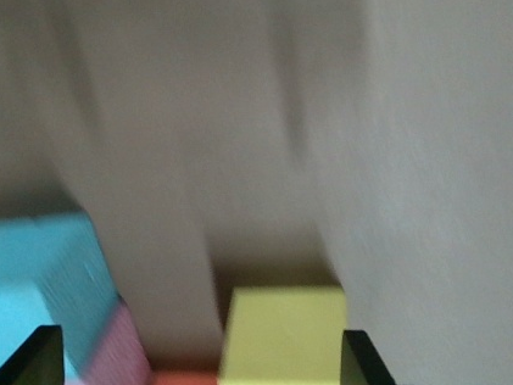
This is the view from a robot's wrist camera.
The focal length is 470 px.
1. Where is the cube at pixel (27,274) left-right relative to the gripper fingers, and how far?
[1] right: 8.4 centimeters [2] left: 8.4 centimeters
[2] left: 8.4 centimeters
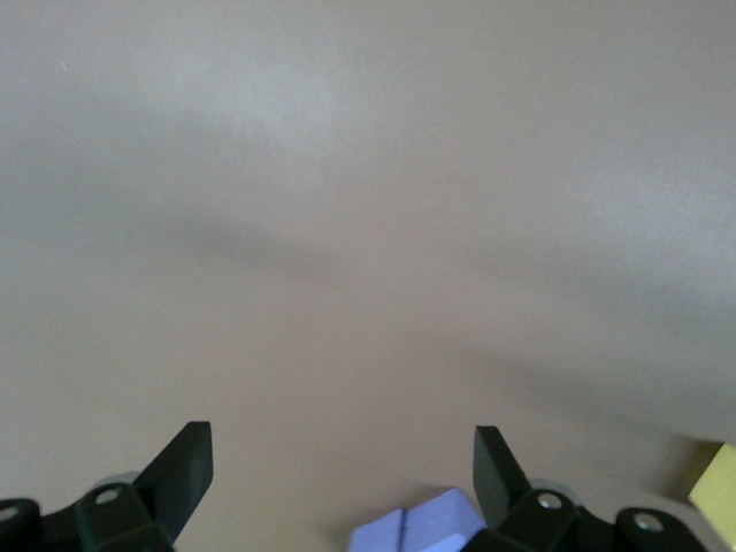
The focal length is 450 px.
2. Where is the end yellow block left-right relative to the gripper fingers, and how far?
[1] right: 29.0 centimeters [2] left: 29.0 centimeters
[1] right: 29.0 centimeters
